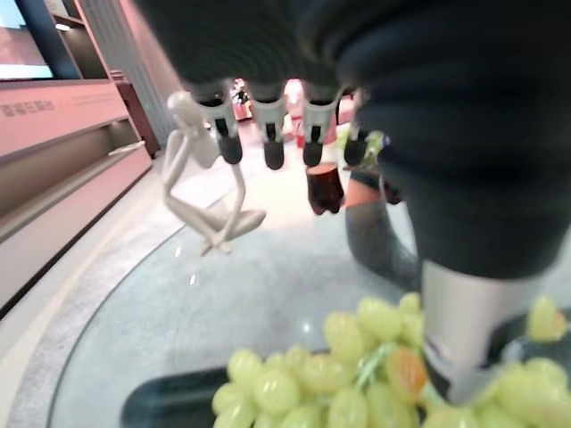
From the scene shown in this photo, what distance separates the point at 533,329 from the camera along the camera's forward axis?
6.23 inches

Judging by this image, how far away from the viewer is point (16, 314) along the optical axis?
1.062m

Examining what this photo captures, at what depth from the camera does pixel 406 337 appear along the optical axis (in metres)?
0.172

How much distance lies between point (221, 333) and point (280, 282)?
3.29 inches

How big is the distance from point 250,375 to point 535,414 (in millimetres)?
147

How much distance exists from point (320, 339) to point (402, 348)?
0.099m

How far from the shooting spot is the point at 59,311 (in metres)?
0.999

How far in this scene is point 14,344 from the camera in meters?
0.894

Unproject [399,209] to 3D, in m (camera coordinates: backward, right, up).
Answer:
(-0.393, 0.151, 0.031)

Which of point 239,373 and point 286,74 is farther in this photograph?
point 239,373

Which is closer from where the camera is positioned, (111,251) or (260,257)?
(260,257)

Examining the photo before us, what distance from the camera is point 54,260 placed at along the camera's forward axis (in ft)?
4.541

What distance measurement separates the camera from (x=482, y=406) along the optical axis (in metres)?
0.129

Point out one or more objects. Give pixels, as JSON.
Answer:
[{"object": "grapes", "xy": [356, 378]}]

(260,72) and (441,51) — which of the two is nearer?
(441,51)

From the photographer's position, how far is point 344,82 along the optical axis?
0.064 metres

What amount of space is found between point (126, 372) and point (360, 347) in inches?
9.16

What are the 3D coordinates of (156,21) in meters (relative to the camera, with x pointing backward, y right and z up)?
(-0.065, -0.032, 0.049)
